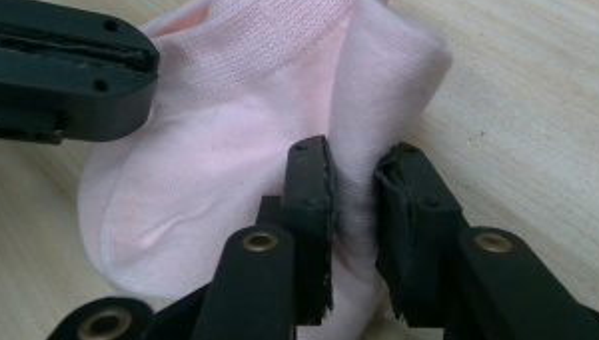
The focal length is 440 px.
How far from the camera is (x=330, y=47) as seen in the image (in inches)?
3.66

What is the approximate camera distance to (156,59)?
3.65 inches

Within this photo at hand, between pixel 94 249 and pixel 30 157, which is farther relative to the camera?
pixel 30 157

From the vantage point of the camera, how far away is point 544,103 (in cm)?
11.0

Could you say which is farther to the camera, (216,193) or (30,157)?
(30,157)

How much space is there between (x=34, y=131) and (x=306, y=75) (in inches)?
2.22

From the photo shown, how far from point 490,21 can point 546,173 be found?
0.150 feet

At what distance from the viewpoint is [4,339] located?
0.431 feet

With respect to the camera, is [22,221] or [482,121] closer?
[482,121]

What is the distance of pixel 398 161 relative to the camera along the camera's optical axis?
0.273ft

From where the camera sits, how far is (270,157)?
0.328 feet

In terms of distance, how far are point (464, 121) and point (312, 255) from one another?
0.066 m

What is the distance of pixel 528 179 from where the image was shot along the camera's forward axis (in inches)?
4.20

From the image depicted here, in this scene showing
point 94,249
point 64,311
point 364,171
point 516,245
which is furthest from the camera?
point 64,311

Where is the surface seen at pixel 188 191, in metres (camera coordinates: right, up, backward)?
(-0.026, -0.005, -0.103)

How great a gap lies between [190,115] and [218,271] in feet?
0.174

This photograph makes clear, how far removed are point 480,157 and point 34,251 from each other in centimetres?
13.4

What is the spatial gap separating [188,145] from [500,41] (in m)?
0.089

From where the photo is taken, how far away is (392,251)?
0.254ft

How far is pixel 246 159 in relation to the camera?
4.00 inches

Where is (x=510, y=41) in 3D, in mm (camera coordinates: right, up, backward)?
(59, 36, -117)

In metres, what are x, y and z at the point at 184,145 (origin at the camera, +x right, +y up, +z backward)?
(-0.027, 0.006, -0.104)

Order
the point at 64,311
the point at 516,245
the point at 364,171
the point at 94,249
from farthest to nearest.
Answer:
the point at 64,311, the point at 94,249, the point at 364,171, the point at 516,245
